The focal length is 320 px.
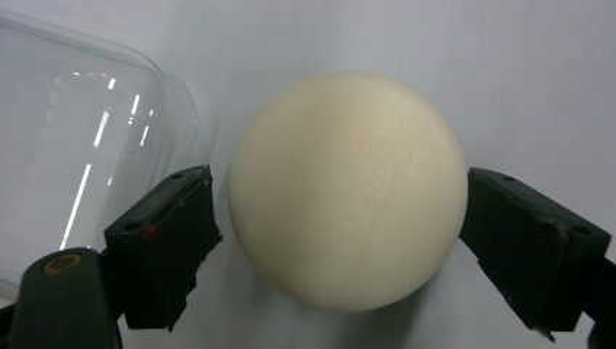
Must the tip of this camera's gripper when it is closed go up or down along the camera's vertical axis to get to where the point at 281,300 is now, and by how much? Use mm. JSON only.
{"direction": "down", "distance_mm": 40}

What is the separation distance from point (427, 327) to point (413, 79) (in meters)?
0.09

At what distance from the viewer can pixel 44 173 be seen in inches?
4.93

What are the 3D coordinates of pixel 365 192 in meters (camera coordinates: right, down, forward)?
(0.014, 0.005, 0.080)

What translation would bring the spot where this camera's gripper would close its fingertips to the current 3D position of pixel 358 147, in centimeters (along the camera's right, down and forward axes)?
(0.3, -1.4, -3.3)

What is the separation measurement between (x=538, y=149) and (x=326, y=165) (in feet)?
0.28

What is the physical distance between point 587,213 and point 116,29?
0.627 feet

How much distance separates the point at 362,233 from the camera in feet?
0.26

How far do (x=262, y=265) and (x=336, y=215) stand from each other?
0.077 ft

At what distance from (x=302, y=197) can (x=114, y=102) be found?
9.4 centimetres

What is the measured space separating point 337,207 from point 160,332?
92mm

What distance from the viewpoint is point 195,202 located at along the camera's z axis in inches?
3.14

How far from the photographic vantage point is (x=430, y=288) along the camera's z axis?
0.11 metres

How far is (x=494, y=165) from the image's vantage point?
0.374 ft

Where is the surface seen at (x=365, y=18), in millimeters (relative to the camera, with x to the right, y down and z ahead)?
(22, -59, 119)

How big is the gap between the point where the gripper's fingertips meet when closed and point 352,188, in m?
0.03

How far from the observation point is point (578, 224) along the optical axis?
0.202ft

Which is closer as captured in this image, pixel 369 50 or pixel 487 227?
pixel 487 227

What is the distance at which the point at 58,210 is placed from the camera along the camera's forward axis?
0.12m

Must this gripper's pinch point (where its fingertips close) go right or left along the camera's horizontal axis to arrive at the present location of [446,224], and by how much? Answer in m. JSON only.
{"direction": "right", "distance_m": 0.025}

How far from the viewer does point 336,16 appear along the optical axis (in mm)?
120

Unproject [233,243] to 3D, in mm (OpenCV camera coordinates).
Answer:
(-29, 26, 120)

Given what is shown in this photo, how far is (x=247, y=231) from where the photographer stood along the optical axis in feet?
0.27

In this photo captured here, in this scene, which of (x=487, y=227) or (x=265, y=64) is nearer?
(x=487, y=227)

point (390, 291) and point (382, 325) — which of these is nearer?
point (390, 291)
